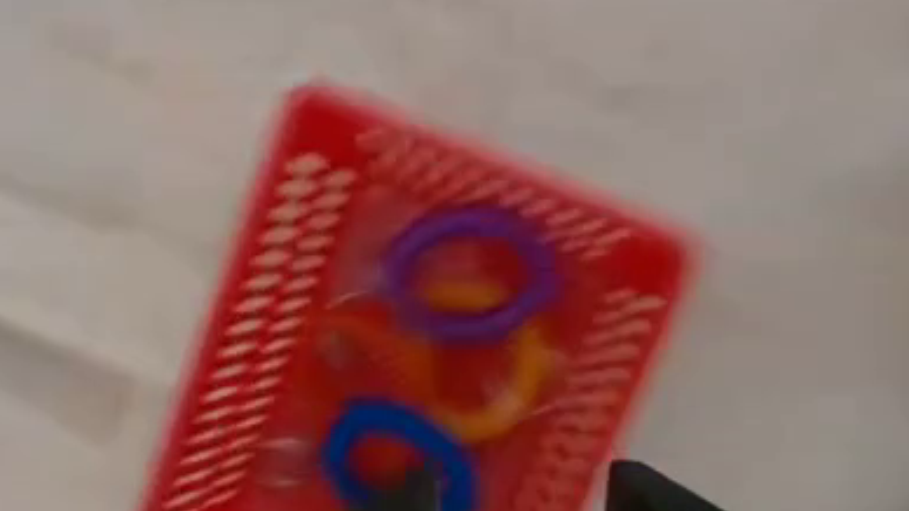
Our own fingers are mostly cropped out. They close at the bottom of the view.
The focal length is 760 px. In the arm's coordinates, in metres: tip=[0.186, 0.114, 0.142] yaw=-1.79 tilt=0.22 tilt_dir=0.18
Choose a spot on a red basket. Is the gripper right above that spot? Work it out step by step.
Red basket: pixel (361, 169)
Going straight down, the gripper lands at: (516, 351)
Error right in the image: about -0.049 m
Error up in the image: about 0.057 m
Image right, in the arm's axes = (cos(yaw), sin(yaw)) = (cos(-1.79), sin(-1.79)) = (-0.217, -0.976)
Image up, in the arm's axes = (-sin(yaw), cos(yaw)) = (0.976, -0.217)
Move = error right * image right + error up * image up = -0.049 * (-0.217, -0.976) + 0.057 * (0.976, -0.217) = (0.066, 0.035) m
Target = tip + move = (0.186, 0.114) + (0.066, 0.035) = (0.252, 0.149) m
Distance to move = sqrt(0.066^2 + 0.035^2) = 0.075 m
Lined up (within 0.02 m)? 0.075 >= 0.02, so no
